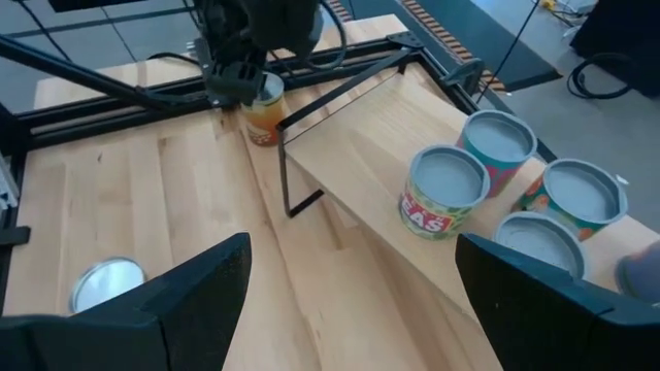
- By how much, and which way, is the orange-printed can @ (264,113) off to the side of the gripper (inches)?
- 4 inches to the left.
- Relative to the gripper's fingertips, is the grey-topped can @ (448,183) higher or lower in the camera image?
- Higher.
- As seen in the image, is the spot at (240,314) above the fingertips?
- No.
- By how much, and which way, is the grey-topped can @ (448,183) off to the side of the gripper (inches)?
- 3 inches to the right.
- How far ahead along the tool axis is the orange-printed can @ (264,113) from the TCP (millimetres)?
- ~405 millimetres.
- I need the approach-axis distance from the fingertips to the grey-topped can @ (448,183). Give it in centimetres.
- ~16 centimetres.
